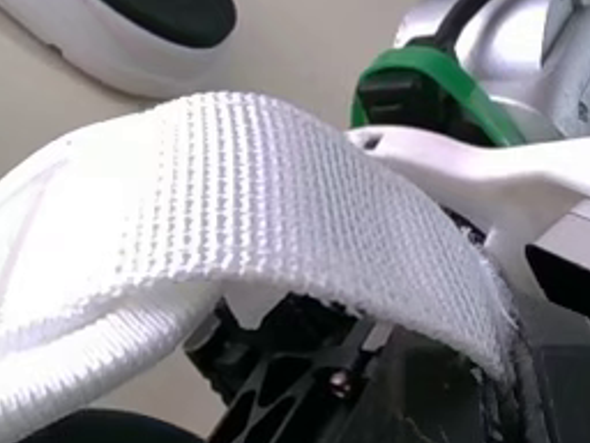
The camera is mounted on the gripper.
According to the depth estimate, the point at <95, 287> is 6.6 centimeters from the camera.
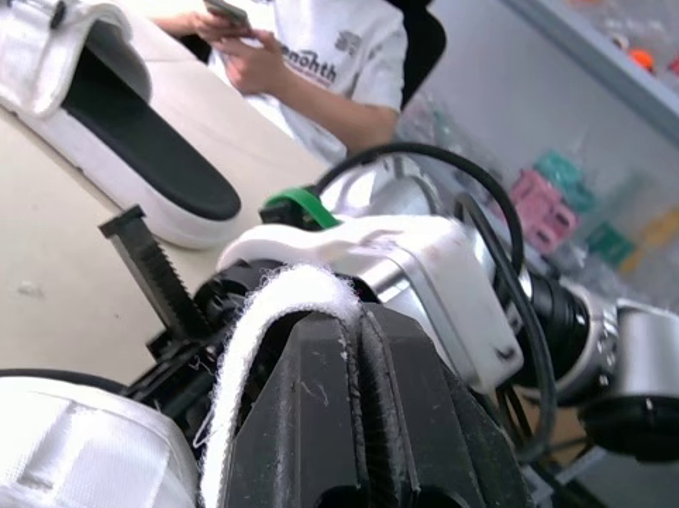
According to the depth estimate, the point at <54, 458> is 10.4 centimeters from the camera.
